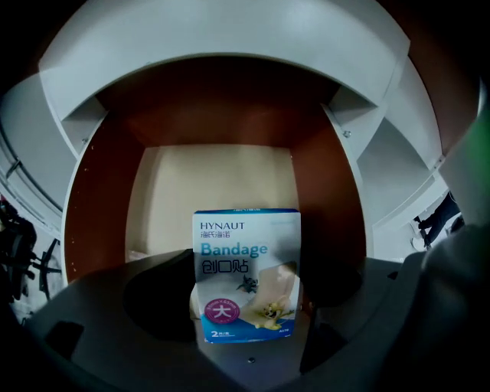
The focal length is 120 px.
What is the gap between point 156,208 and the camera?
148mm

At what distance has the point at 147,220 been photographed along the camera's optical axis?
14.0cm

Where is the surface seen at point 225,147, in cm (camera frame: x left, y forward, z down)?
(3.5, 19.1, -8.2)

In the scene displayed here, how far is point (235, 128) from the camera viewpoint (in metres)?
0.161

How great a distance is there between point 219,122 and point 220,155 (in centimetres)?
5.3

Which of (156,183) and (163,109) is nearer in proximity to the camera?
(163,109)

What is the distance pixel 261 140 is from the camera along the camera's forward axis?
18.6 cm

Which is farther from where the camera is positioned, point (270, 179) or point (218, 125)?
point (270, 179)

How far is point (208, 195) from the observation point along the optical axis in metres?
0.163

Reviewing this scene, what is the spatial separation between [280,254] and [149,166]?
9.19 inches

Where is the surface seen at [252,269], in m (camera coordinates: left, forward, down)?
(-0.006, 0.093, 0.068)

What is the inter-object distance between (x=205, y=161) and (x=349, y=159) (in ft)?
0.620

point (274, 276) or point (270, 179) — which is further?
point (270, 179)

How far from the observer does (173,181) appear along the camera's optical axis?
163 millimetres

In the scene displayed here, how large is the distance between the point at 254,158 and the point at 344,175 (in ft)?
0.444

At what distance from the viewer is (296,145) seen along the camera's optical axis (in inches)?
7.13

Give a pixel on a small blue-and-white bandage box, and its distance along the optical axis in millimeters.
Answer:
[247, 276], 92 millimeters

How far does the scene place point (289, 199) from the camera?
0.586ft
